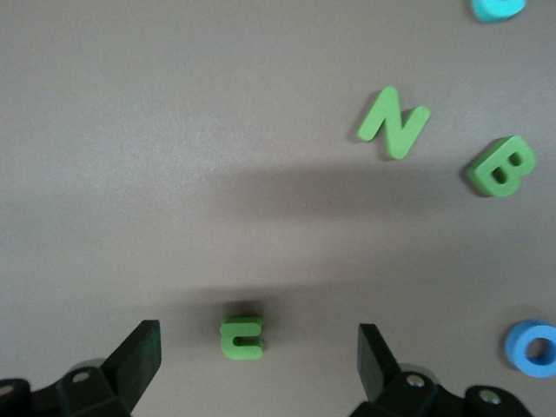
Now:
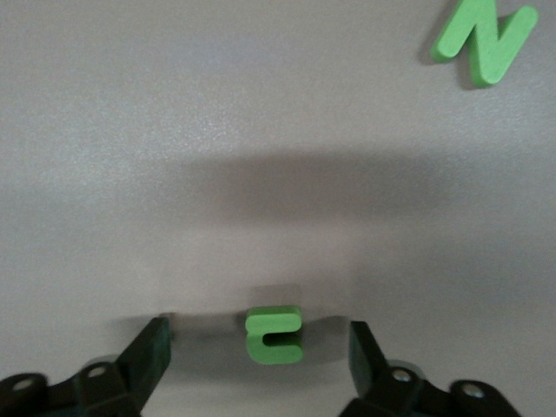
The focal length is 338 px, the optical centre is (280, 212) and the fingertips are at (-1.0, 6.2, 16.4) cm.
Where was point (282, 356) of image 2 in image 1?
[247, 354]
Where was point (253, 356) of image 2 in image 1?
[225, 352]
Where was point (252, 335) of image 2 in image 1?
[225, 337]
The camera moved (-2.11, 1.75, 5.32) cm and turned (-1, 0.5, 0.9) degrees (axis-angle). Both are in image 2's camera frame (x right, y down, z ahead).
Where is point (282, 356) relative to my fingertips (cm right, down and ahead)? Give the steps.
Same point in image 1: (247, 354)
Lens distortion: small
Without the rotation = (247, 354) rotated by (1, -0.5, -0.9) degrees = (246, 348)
Parallax in x = 246 - 282 = -36 px
Pixels from centre = 246 - 280 = -34 px
Depth = (focal length · move right - pixels from centre · move ahead) / parallax = (338 · (-2.11) - (-34) · 5.32) / (-36) = (-713.18 - (-180.88)) / (-36) = -532.3 / (-36) = 14.8 cm
Right of the camera = (x - centre x) · depth / focal length = (282 - 280) · 14.8 / 338 = 0.1 cm
Down from the camera = (y - centre y) · depth / focal length = (356 - 212) · 14.8 / 338 = 6.3 cm
Offset = (right, down, depth) - fingertips = (0.1, 6.3, 14.8) - (-1.0, 6.2, 16.4) = (1.1, 0.1, -1.6) cm
Between the fingers? yes
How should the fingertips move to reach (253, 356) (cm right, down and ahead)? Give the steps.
Same point in image 1: (225, 352)
Lens distortion: small
Without the rotation = (225, 352) rotated by (1, -0.5, -0.9) degrees = (225, 346)
Parallax in x = 225 - 253 = -28 px
Pixels from centre = 225 - 280 = -55 px
Depth = (focal length · move right - pixels from centre · move ahead) / parallax = (338 · (-2.11) - (-55) · 5.32) / (-28) = (-713.18 - (-292.6)) / (-28) = -420.58 / (-28) = 15.0 cm
Right of the camera = (x - centre x) · depth / focal length = (253 - 280) · 15.0 / 338 = -1.2 cm
Down from the camera = (y - centre y) · depth / focal length = (356 - 212) · 15.0 / 338 = 6.4 cm
Offset = (right, down, depth) - fingertips = (-1.2, 6.4, 15.0) - (-1.0, 6.2, 16.4) = (-0.2, 0.2, -1.4) cm
Between the fingers? yes
